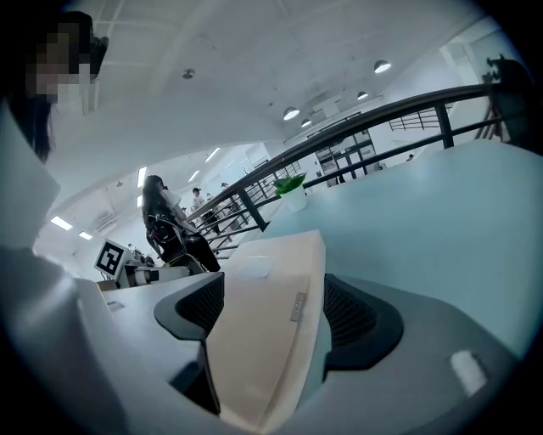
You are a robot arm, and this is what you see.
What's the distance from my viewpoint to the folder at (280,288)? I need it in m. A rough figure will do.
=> 0.17
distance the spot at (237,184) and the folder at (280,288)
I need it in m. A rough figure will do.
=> 0.85
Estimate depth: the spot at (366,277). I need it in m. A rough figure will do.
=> 0.16
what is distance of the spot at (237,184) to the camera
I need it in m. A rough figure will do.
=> 0.91
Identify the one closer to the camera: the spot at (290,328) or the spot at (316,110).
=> spot at (290,328)
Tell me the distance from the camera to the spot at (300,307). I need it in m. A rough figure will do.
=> 0.13
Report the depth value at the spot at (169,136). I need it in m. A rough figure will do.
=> 1.76
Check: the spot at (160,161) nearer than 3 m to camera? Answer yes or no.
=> yes
